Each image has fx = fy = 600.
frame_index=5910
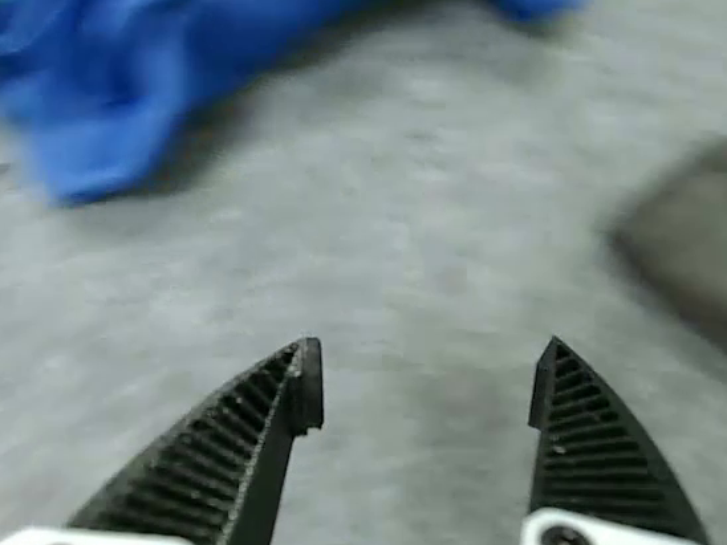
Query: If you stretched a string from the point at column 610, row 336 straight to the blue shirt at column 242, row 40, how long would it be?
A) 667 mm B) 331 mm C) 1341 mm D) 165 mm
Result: D)
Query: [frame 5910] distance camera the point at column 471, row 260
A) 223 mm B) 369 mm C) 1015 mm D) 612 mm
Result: A)
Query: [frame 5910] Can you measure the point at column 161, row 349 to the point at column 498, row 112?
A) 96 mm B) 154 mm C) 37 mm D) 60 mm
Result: B)
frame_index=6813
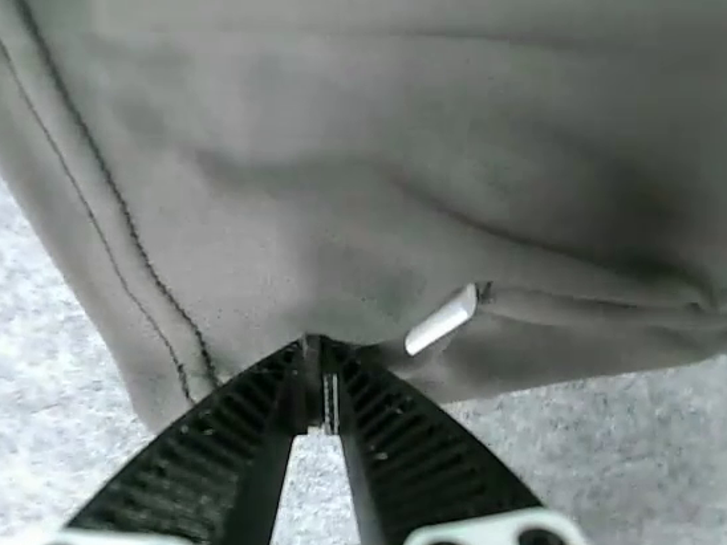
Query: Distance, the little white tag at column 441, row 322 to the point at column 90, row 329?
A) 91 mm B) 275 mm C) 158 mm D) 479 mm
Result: A)
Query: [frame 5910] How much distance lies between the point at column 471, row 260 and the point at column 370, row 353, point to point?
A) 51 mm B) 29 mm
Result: A)
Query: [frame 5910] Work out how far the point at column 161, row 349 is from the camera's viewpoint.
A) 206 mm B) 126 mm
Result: A)
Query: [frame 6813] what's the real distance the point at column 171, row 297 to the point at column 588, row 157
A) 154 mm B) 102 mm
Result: B)
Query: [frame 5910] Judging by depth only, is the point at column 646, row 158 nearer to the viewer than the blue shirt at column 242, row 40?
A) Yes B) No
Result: B)
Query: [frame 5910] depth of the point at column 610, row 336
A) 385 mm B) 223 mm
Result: B)
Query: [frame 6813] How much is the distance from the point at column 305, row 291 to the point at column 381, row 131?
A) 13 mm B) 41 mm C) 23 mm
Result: B)
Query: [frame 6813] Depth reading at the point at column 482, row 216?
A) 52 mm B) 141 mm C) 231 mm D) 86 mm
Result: B)
